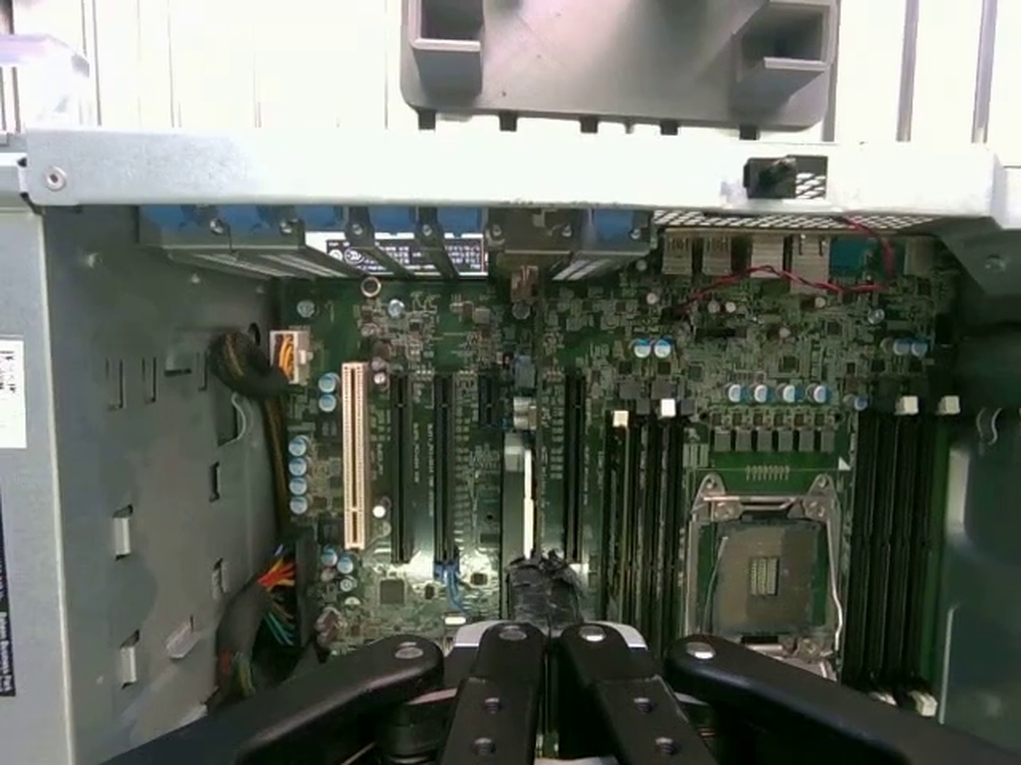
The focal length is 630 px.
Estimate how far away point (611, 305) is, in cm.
29.5
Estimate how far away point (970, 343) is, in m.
0.29
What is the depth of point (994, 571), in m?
0.28
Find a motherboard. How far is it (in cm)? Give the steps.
Pixel: (635, 431)
Endpoints: (289, 437), (860, 447)
Apparent span = √((860 − 289)² + (447 − 437)²) = 571 px
Real span ≈ 27.5 cm
Depth = focal length × real span ÷ apparent span = 630 × 27.5 ÷ 571 = 30.3 cm
